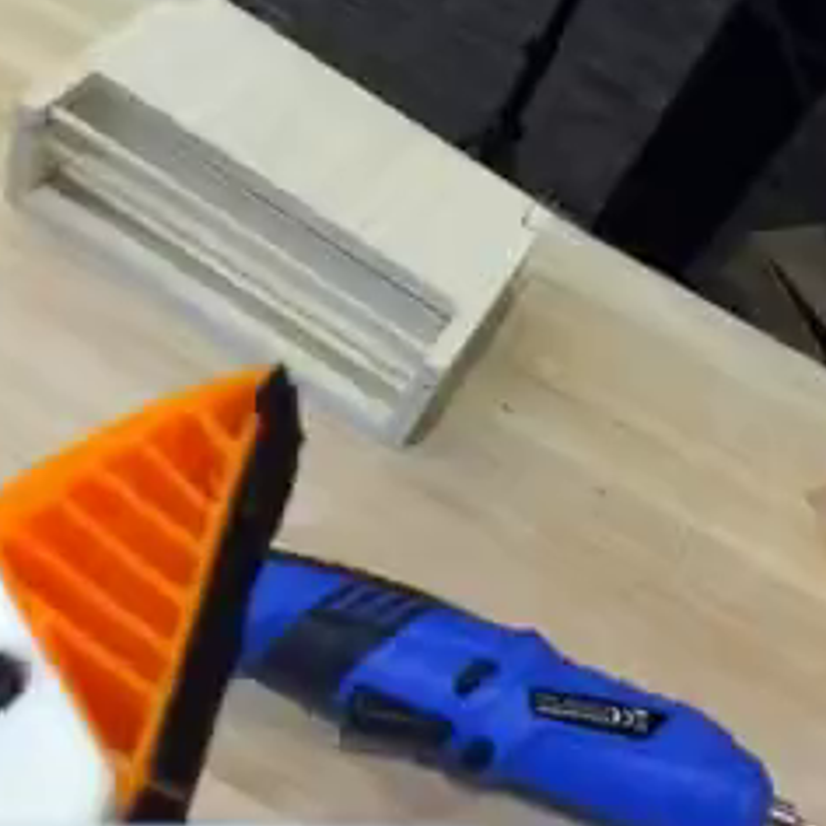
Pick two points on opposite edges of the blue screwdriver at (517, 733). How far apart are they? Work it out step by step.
True size ≈ 4.9 cm
Edges: (497, 790), (550, 645)
Apparent size = sqrt((550 - 497)^2 + (790 - 645)^2) = 154 px
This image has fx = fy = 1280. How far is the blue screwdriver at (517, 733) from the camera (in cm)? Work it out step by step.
Depth = focal length * true size / apparent size = 1280 * 4.9 / 154 = 40.7 cm
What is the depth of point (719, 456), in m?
0.57
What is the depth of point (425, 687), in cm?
41.1
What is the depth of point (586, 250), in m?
0.62
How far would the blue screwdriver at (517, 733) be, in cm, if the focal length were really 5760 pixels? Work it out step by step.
Depth = focal length * true size / apparent size = 5760 * 4.9 / 154 = 183.3 cm
